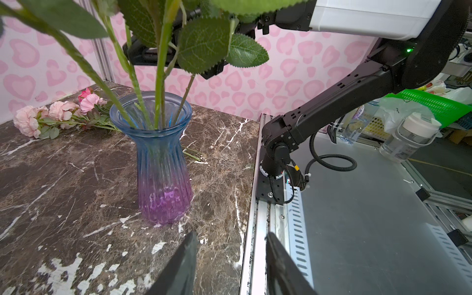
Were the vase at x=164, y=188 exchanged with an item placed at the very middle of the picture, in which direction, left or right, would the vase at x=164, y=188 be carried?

right

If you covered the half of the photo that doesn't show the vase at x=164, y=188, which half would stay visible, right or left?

left

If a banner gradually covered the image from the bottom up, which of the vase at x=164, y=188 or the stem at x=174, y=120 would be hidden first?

the vase

